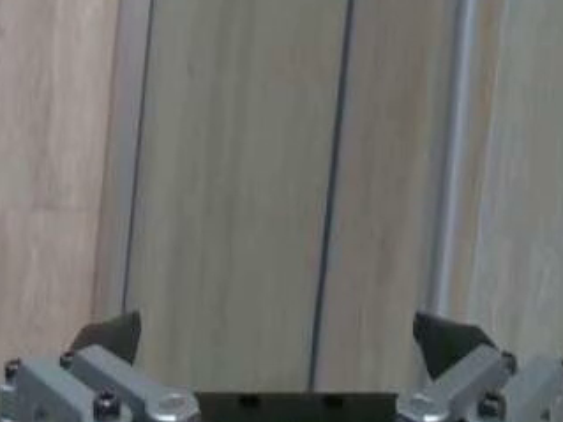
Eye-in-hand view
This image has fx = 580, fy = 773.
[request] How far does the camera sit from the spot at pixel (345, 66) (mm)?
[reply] 459 mm
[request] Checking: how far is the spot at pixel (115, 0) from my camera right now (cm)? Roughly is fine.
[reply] 73 cm
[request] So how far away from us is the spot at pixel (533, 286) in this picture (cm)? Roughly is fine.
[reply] 120 cm
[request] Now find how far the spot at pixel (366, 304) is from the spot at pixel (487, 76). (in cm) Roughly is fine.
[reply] 90 cm
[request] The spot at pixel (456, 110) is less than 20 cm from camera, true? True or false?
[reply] false
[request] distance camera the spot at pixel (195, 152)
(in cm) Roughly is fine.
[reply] 63 cm
